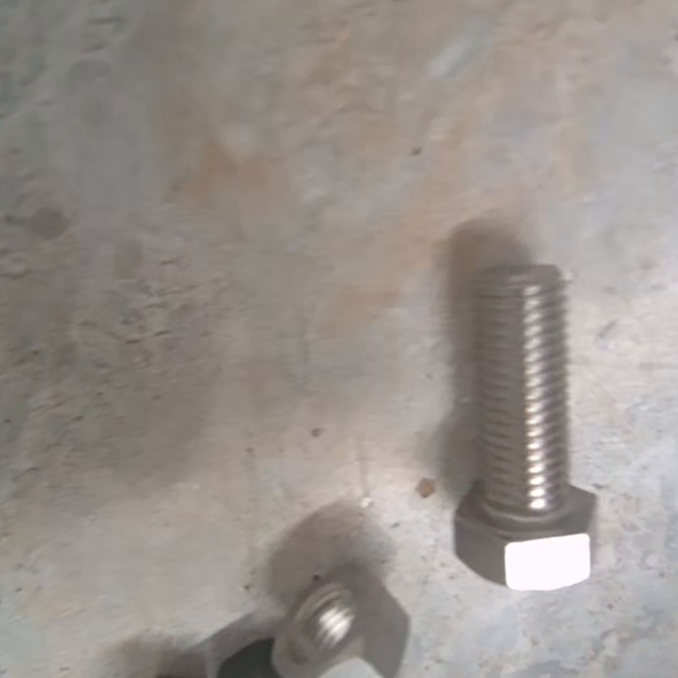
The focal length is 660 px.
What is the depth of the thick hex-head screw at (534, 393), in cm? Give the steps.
Actual size ≈ 5.4 cm
Edge pixels: (519, 588), (544, 265)
Size in pixels = √((544 − 519)² + (588 − 265)²) = 324 px
Distance from the camera = focal length × actual size ÷ size in pixels = 660 × 5.4 ÷ 324 = 11.0 cm
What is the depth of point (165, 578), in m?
0.135
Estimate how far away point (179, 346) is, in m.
0.119
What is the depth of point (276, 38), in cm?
10.3
